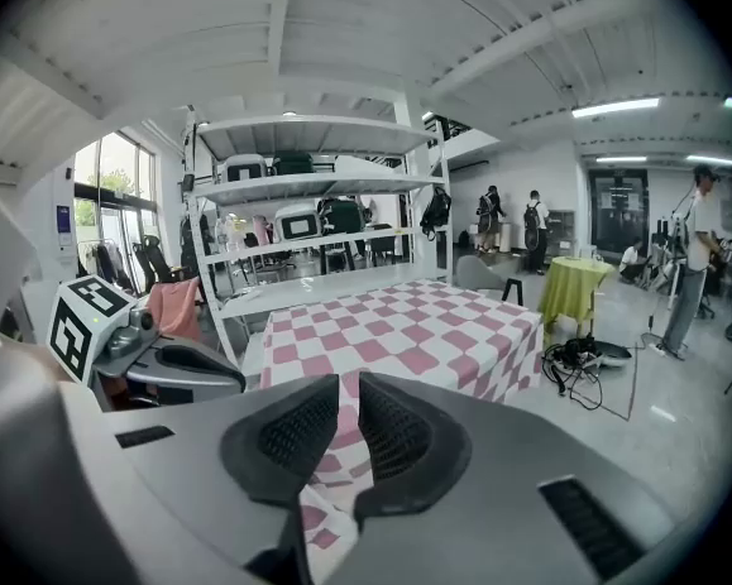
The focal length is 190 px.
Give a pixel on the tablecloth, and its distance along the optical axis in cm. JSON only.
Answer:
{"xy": [405, 331], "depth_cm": 53.5}

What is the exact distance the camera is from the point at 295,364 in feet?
1.401

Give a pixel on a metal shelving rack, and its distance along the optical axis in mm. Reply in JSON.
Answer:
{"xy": [317, 187], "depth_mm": 1404}

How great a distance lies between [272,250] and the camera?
1.102m

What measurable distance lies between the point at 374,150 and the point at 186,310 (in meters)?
2.295

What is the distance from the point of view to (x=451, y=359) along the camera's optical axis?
39.9 cm

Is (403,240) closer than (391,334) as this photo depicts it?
No

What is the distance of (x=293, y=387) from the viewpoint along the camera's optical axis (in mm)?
83

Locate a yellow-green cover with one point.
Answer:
(578, 291)

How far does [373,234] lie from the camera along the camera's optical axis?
135.7cm

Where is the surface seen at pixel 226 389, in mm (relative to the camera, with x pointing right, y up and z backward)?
(-125, -92, -140)

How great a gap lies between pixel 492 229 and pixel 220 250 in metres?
5.330

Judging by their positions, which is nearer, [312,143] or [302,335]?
[302,335]

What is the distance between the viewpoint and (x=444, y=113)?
1939 millimetres

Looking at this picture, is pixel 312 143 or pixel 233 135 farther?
pixel 312 143

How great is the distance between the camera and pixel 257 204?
1.437m

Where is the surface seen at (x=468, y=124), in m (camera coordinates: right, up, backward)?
(1.655, 2.562, -2.164)

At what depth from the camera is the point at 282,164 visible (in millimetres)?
1094

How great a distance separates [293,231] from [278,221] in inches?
4.80

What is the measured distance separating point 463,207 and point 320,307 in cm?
580.0
